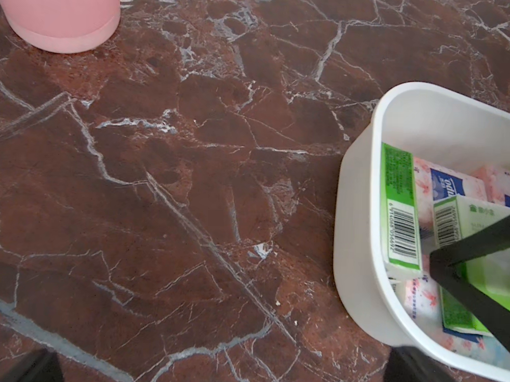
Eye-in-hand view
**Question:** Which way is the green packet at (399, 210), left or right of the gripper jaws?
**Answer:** Right

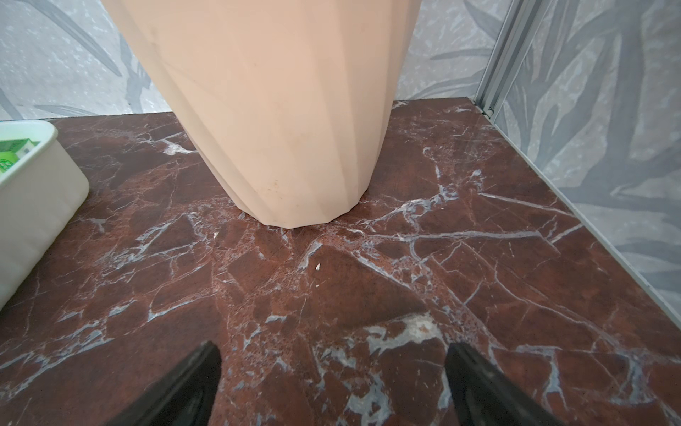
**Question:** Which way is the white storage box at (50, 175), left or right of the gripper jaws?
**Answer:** Left

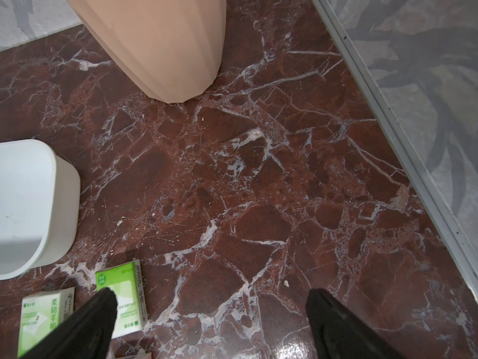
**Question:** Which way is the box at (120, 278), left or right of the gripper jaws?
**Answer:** Left

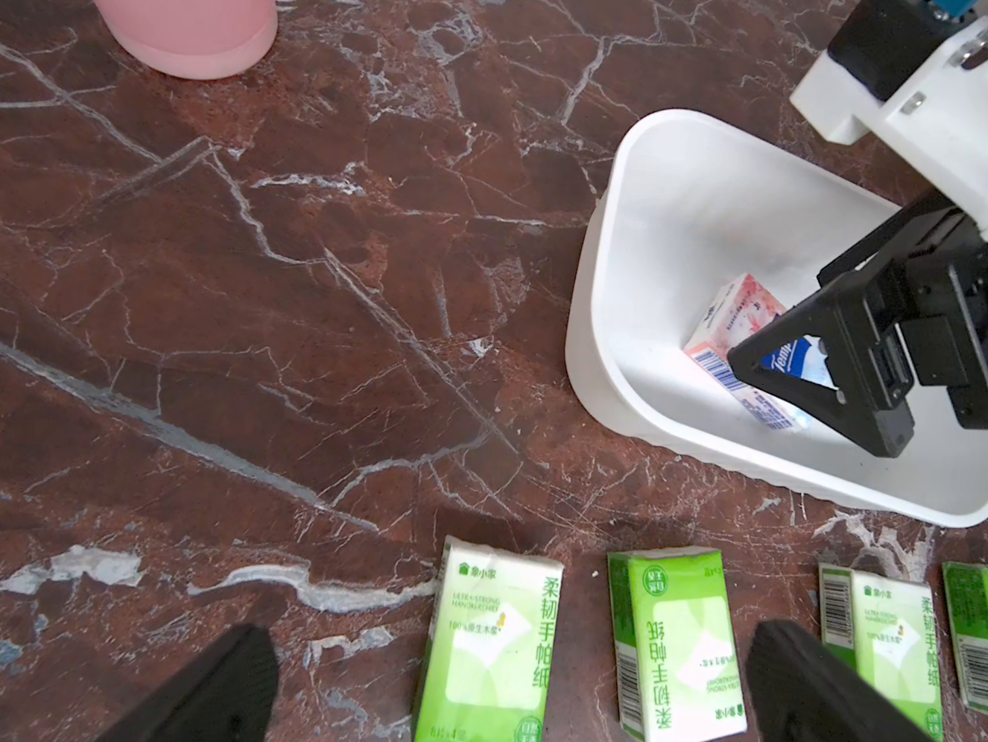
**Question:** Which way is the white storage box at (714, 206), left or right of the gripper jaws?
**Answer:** Right

